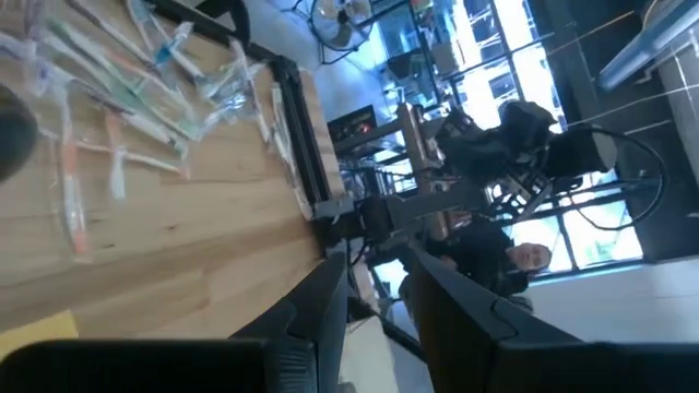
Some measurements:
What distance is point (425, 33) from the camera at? 161.6 in.
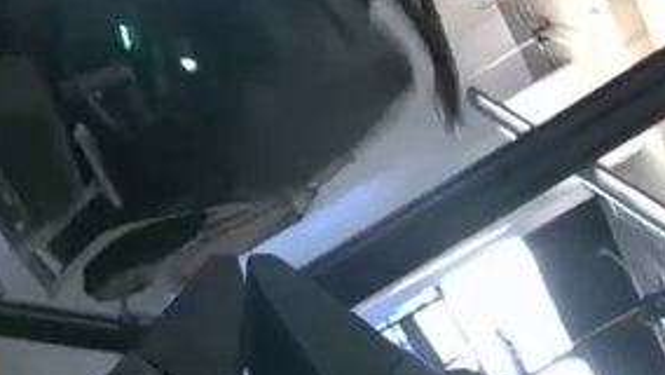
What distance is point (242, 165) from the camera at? 11.7 in.
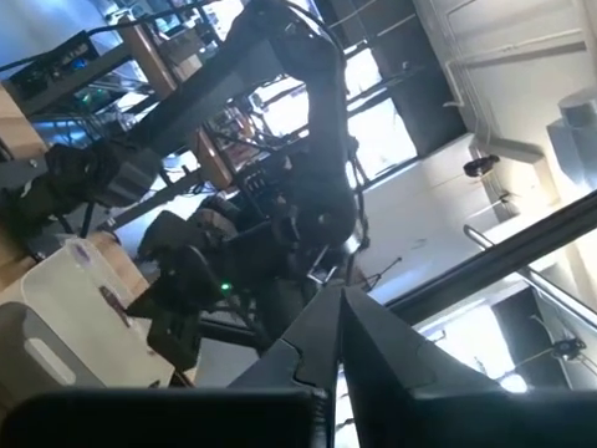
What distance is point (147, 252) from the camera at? 15.1 in.
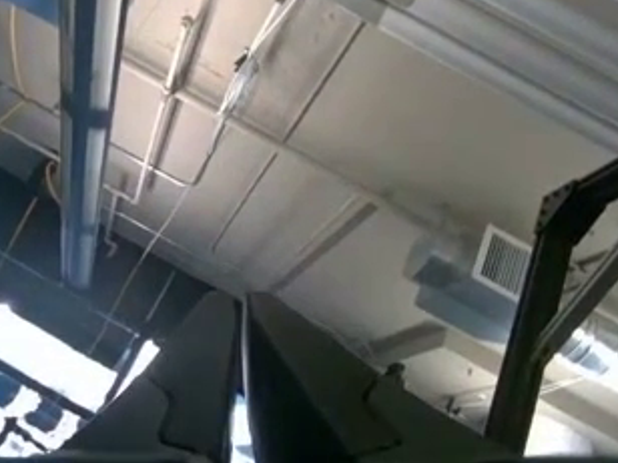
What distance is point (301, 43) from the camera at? 106.3 in.
